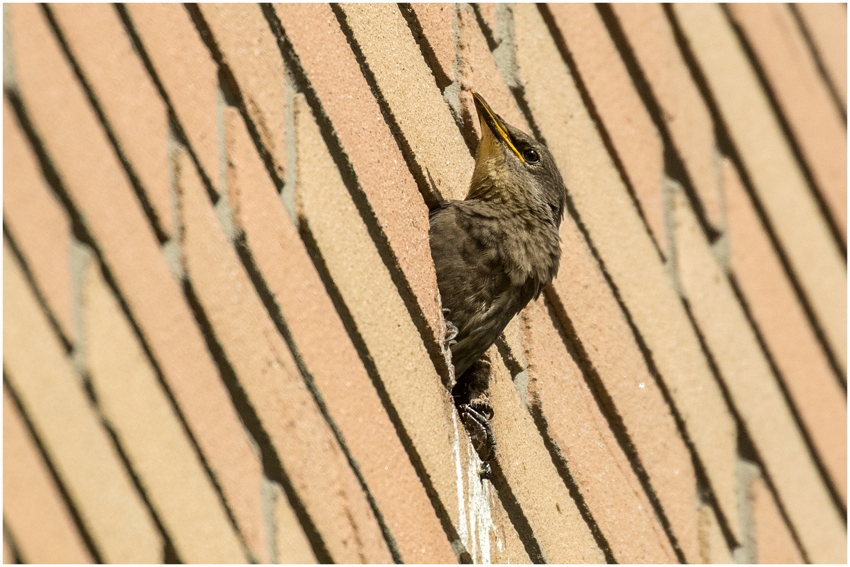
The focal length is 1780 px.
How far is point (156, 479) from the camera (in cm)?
47.0
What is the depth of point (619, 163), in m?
0.717
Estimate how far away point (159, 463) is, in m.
0.472
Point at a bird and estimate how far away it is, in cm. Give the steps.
Position in the image: (494, 256)
Endpoints: (484, 473), (514, 127)
Apparent size = sqrt((514 - 484)**2 + (473 - 127)**2) = 347 px
Physical size ~ 13.5 cm
Distance = focal length * physical size / apparent size = 1780 * 13.5 / 347 = 69.3 cm
